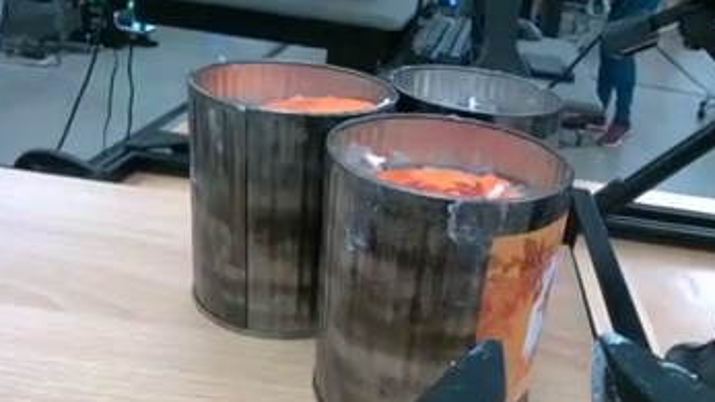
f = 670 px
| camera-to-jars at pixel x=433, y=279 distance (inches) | 6.9 |
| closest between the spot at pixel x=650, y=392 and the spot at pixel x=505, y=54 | spot at pixel x=650, y=392 |
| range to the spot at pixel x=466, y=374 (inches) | 3.4 |
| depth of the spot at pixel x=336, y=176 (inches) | 7.4 |
